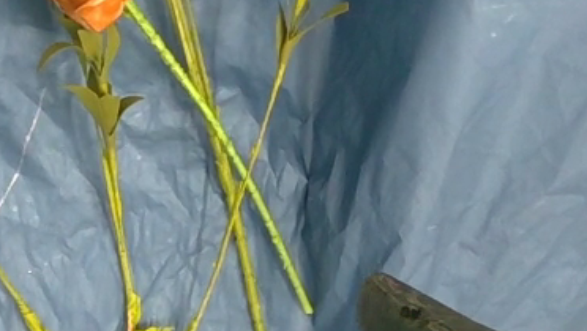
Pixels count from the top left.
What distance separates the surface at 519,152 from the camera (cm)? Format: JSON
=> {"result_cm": 38.4}
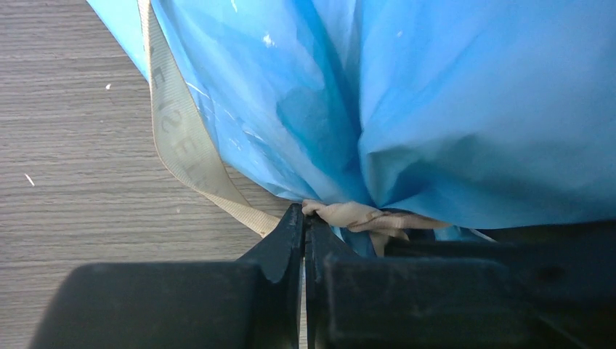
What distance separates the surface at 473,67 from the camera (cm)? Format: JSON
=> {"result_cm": 10.8}
